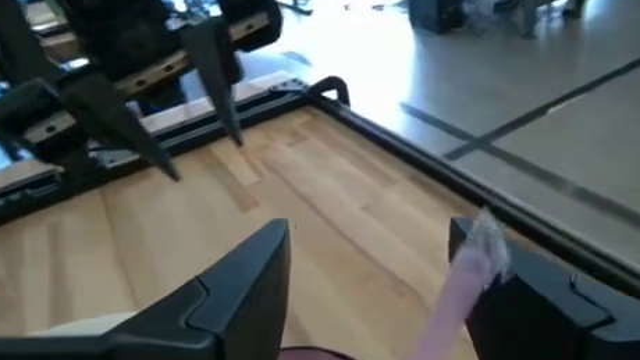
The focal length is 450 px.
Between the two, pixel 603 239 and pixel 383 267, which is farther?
pixel 603 239

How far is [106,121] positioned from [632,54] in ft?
10.57

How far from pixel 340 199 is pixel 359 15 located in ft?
12.61

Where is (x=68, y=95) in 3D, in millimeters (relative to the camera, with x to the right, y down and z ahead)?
(-143, -49, 261)

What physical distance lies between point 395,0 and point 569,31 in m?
1.55

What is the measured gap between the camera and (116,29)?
0.910 ft

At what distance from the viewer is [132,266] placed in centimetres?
50.1

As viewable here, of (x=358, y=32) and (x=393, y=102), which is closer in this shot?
(x=393, y=102)

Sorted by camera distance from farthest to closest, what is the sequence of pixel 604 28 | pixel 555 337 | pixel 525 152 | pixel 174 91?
1. pixel 604 28
2. pixel 525 152
3. pixel 174 91
4. pixel 555 337

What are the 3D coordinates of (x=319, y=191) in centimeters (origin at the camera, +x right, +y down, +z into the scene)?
(0.0, 1.3, 56.1)

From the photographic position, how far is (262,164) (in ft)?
2.07

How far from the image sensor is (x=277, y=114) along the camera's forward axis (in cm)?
74.5

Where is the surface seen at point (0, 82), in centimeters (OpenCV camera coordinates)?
(-95.4, -29.2, 137.1)

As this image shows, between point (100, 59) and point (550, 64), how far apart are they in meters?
2.96

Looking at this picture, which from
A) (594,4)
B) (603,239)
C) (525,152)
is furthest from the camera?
(594,4)

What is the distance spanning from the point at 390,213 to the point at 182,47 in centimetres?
29.5

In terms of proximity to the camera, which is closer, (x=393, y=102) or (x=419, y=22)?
(x=393, y=102)

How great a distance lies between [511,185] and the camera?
1.83 meters

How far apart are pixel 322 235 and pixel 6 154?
257.8 cm

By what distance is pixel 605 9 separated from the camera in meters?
3.35

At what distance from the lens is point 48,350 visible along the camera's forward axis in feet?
0.11

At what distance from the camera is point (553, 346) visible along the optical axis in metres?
0.07

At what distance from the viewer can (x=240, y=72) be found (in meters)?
0.31
